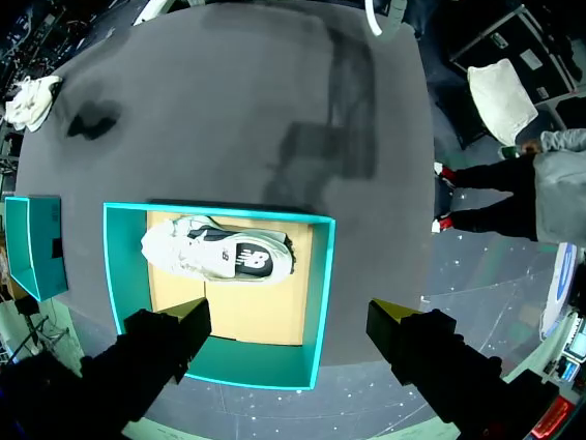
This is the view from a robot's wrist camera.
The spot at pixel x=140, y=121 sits 15 in from the camera.
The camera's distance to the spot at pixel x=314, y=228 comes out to 16 in.
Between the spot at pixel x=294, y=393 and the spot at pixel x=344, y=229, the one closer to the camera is the spot at pixel x=344, y=229.
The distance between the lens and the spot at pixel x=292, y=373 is 13 in.
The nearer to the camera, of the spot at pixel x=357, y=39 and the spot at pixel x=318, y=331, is the spot at pixel x=318, y=331.
